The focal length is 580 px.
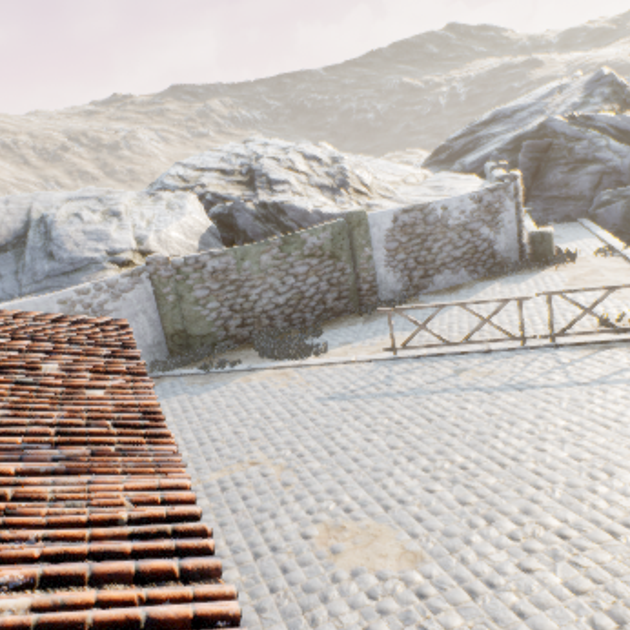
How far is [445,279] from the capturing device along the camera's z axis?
20197mm

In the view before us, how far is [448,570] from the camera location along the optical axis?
714cm

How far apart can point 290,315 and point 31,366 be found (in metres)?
12.6

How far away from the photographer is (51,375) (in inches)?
227

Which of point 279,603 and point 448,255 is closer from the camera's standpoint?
point 279,603

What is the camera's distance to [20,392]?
196 inches

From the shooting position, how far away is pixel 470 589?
22.3 feet

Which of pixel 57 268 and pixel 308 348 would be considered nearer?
pixel 308 348

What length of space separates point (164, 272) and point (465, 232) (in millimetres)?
10133

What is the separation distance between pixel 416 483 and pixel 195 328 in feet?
32.5

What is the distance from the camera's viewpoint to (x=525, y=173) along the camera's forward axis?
97.7 ft

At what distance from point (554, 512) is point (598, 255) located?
597 inches

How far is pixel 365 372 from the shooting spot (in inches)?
547

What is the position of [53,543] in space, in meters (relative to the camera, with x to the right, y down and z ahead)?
(-1.35, 1.18, 2.87)

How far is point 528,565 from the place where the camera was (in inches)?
278

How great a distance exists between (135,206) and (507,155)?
2019 cm

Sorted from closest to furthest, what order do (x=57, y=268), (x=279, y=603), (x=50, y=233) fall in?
1. (x=279, y=603)
2. (x=57, y=268)
3. (x=50, y=233)

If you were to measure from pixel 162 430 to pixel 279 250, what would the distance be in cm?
1350

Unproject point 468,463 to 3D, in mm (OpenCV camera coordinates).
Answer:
(2365, 2342, 9388)

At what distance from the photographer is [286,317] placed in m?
18.3

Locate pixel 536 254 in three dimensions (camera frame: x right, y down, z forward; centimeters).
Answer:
(747, -208, 2088)

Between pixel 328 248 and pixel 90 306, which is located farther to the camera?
pixel 328 248

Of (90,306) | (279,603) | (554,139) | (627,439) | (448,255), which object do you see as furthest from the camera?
(554,139)
